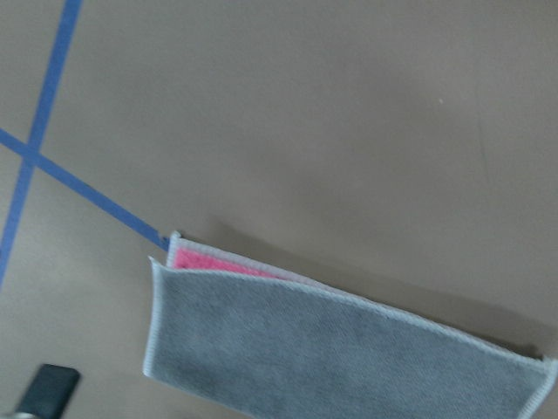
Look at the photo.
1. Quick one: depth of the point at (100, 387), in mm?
336 mm, roughly.
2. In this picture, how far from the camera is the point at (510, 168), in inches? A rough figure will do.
8 in, roughly.
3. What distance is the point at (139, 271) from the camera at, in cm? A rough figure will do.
Depth: 28 cm.
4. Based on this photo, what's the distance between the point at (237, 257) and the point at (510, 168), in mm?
My estimate is 164 mm.
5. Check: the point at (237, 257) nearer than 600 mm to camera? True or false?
true
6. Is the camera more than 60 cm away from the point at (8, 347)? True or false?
false
